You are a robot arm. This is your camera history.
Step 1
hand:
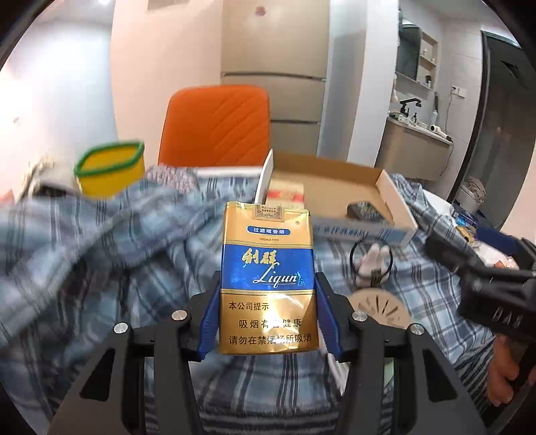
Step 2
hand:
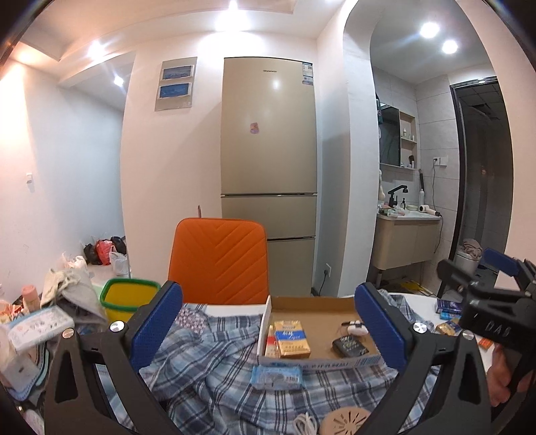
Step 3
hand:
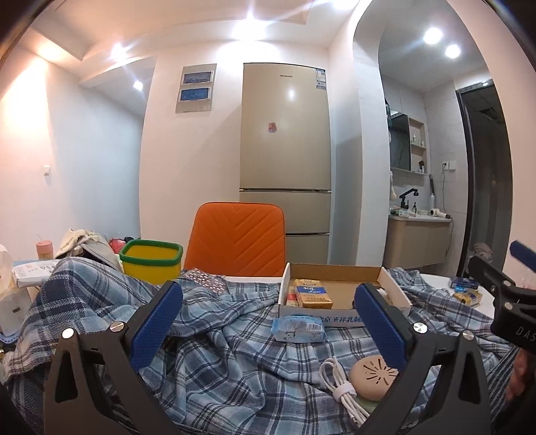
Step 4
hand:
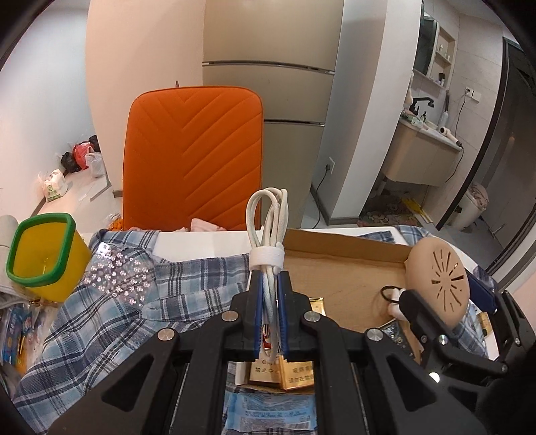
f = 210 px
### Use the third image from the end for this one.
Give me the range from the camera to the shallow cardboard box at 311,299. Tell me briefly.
Depth: 44.7 cm.

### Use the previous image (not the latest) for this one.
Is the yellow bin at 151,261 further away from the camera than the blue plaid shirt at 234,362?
yep

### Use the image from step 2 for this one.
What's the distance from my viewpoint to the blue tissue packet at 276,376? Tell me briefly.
That's 24.9 cm.

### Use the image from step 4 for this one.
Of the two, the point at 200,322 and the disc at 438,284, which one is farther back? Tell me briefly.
It's the point at 200,322.

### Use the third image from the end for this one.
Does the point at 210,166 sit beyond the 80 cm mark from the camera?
yep

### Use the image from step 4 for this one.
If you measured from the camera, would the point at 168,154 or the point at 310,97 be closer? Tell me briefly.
It looks like the point at 168,154 is nearer.

